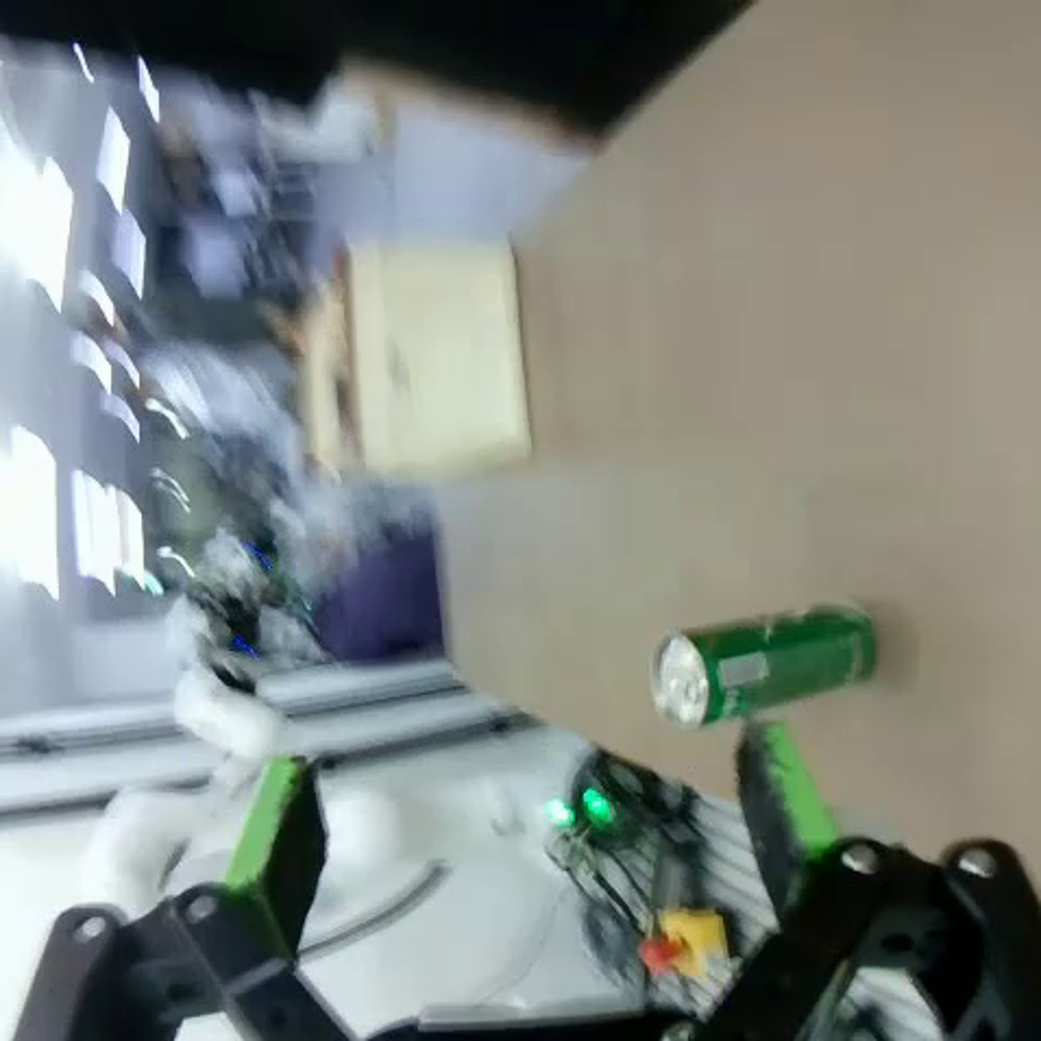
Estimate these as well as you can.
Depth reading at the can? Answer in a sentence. It's roughly 39.7 cm from the lens.
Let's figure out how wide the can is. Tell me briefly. Just about 4.7 cm.
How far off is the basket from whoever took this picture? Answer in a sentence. The depth is 84.1 cm.
